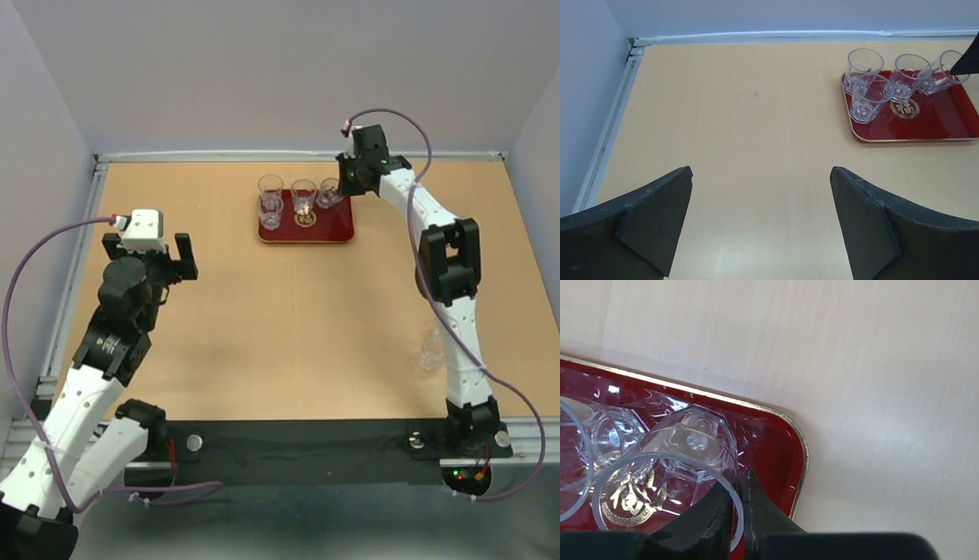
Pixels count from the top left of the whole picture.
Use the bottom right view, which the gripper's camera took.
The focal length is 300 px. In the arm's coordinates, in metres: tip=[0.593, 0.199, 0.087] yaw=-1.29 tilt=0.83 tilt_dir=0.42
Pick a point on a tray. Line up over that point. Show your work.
Tray: at (775, 449)
Where the gripper would land: (752, 467)
Offset right in the picture ≈ 0.015 m
Offset up in the picture ≈ 0.010 m
Picture right, in the arm's axes = (cos(yaw), sin(yaw)) = (cos(-1.29), sin(-1.29)) = (0.277, -0.961)
Picture up, in the arm's axes = (-sin(yaw), cos(yaw)) = (0.961, 0.277)
Move = offset right · picture right + offset up · picture up = 0.015 · (0.277, -0.961) + 0.010 · (0.961, 0.277) = (0.014, -0.012) m
Goal = tip + move = (0.593, 0.199) + (0.014, -0.012) = (0.607, 0.187) m
Length of the move = √(0.014² + (-0.012)²) = 0.018 m
Lined up to begin with (within 0.02 m)? 0.018 < 0.02, so yes
